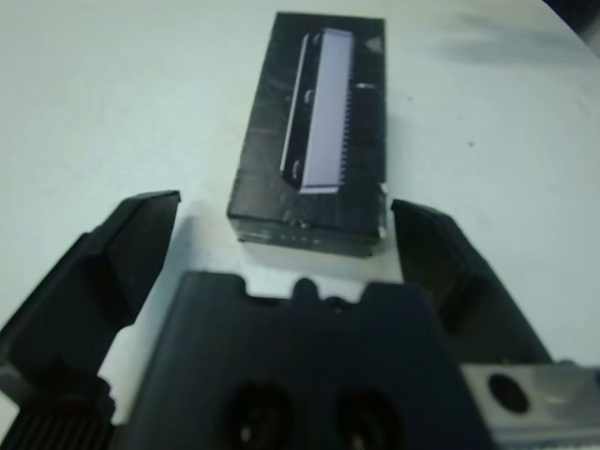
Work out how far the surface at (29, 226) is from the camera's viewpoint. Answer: 0.132 m
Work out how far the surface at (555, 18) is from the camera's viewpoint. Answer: 0.274 m
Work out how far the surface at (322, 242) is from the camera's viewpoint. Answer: 0.112 m
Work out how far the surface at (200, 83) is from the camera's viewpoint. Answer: 0.202 m
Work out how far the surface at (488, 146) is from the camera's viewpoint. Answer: 0.163 m
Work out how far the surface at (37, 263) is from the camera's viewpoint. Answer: 0.121 m
